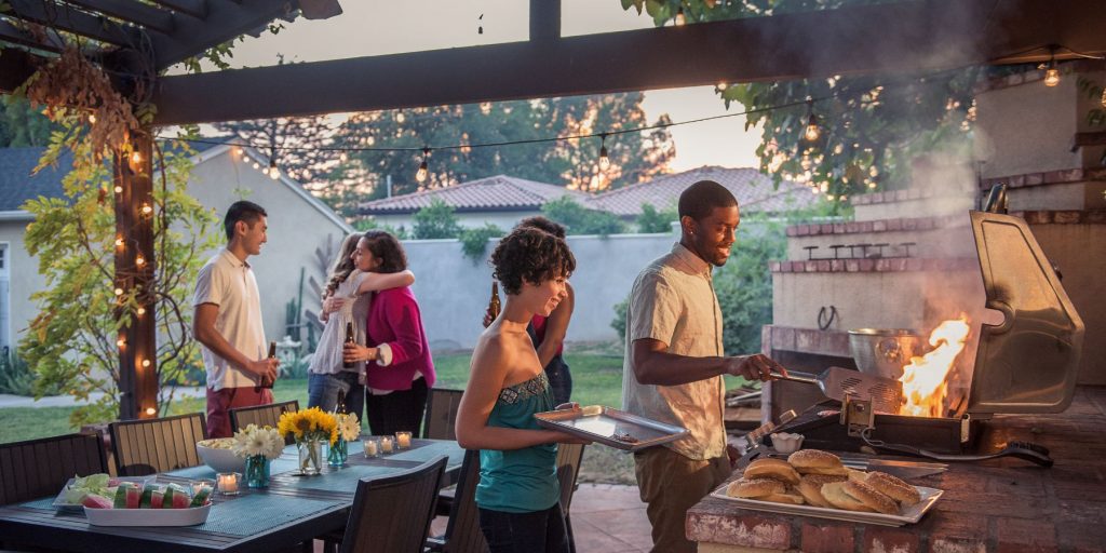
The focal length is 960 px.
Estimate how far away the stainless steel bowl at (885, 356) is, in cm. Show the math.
Edge pixels: (849, 347), (923, 347)
Real size ≈ 24.4 cm
Apparent size = 923 - 849 = 74 px
Distance from the camera = focal length × real size / apparent size = 960 × 24.4 / 74 = 316.5 cm
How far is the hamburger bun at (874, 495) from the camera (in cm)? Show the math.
Edge pixels: (843, 482), (897, 513)
Real size ≈ 12.6 cm
Apparent size = √((897 - 843)² + (513 - 482)²) = 62 px
Distance from the camera = focal length × real size / apparent size = 960 × 12.6 / 62 = 195.1 cm
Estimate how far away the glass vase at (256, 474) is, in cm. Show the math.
Edge pixels: (258, 454), (258, 489)
Real size ≈ 12.5 cm
Apparent size = 489 - 454 = 35 px
Distance from the camera = focal length × real size / apparent size = 960 × 12.5 / 35 = 342.9 cm
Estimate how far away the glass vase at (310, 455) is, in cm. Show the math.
Edge pixels: (310, 439), (310, 475)
Real size ≈ 14.1 cm
Apparent size = 475 - 439 = 36 px
Distance from the camera = focal length × real size / apparent size = 960 × 14.1 / 36 = 376.0 cm
